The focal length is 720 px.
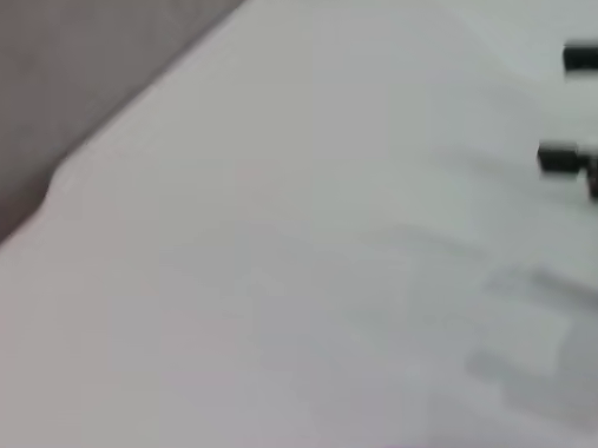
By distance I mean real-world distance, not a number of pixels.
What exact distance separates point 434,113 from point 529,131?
0.07m

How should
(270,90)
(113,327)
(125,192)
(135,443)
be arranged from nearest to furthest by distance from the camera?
1. (135,443)
2. (113,327)
3. (125,192)
4. (270,90)

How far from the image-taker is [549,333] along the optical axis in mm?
420

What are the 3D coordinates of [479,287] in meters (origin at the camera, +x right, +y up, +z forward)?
(0.112, -0.039, 0.447)

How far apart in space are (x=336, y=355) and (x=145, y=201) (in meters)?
0.20

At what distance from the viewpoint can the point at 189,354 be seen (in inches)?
17.64

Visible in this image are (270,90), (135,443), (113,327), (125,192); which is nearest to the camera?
(135,443)

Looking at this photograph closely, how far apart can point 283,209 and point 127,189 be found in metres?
0.13

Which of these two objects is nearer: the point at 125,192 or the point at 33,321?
the point at 33,321

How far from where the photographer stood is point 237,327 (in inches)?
17.93

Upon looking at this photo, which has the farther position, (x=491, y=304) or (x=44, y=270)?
(x=44, y=270)

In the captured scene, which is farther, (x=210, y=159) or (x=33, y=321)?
(x=210, y=159)

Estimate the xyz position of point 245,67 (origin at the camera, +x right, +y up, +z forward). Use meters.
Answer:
(-0.046, 0.137, 0.629)

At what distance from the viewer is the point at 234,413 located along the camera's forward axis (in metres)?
0.42

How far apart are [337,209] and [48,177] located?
0.799 feet

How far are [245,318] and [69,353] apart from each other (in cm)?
11.5

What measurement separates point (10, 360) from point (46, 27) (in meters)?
0.24

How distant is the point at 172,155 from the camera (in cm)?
57.0

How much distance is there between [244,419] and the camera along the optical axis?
1.357ft

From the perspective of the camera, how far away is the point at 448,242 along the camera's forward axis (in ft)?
1.55

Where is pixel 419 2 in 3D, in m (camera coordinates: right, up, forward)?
(0.109, 0.201, 0.652)

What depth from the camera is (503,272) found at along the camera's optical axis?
1.480 ft

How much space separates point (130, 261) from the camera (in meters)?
0.50
